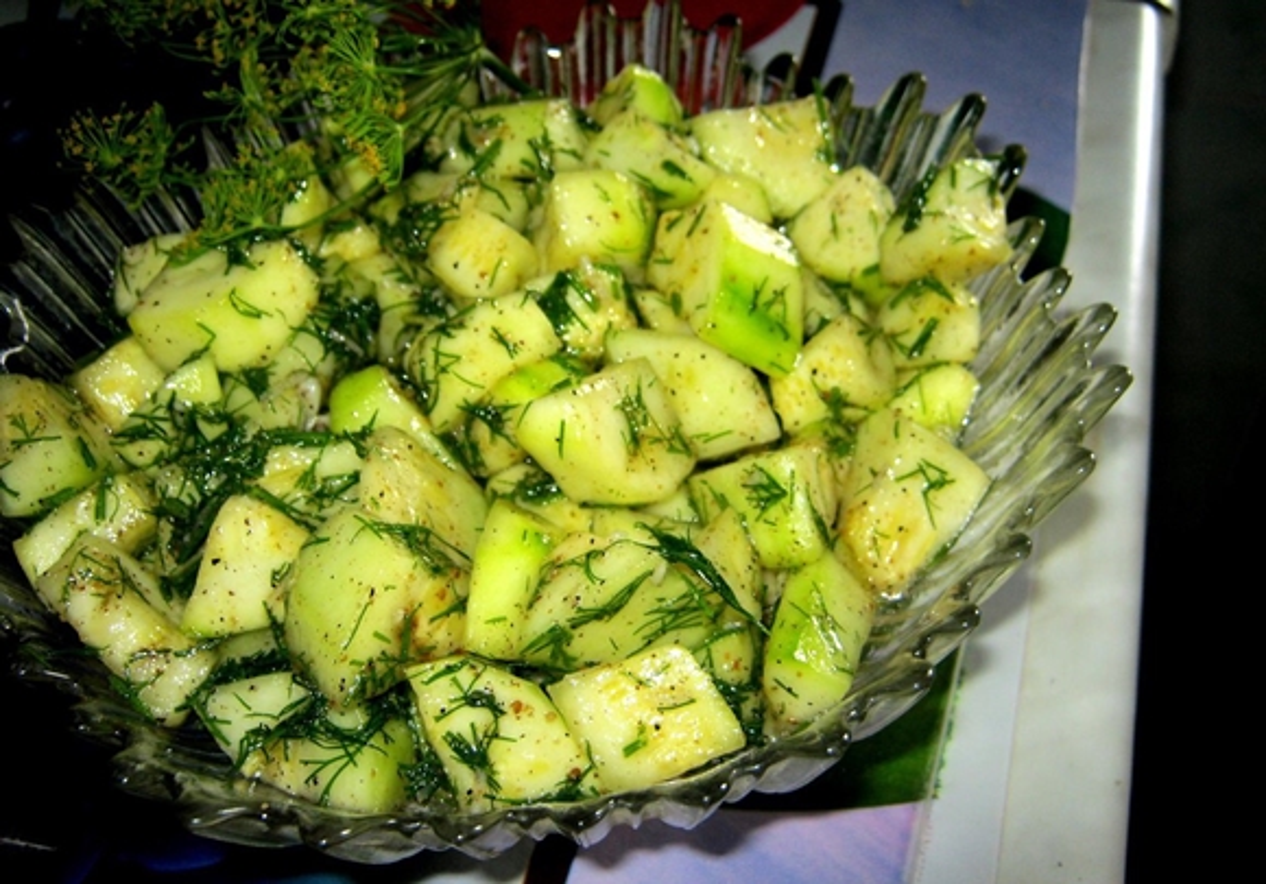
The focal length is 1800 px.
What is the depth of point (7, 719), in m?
0.32
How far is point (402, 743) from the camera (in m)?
0.31
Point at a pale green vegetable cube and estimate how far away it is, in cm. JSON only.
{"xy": [369, 605], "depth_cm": 30.4}
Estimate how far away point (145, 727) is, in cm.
31.2
